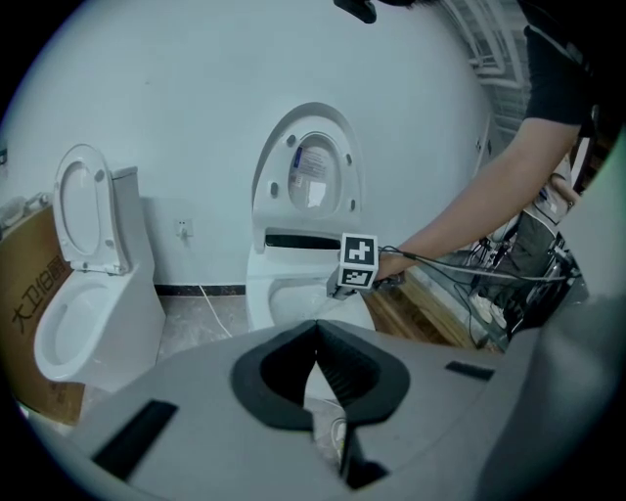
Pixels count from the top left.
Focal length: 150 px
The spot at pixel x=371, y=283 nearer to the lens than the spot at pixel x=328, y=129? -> yep
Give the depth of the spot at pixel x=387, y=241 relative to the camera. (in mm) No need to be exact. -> 1017
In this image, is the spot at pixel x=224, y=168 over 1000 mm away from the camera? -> nope
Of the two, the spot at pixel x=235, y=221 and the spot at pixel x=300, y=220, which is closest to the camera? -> spot at pixel x=300, y=220
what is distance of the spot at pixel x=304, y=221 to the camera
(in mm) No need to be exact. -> 474
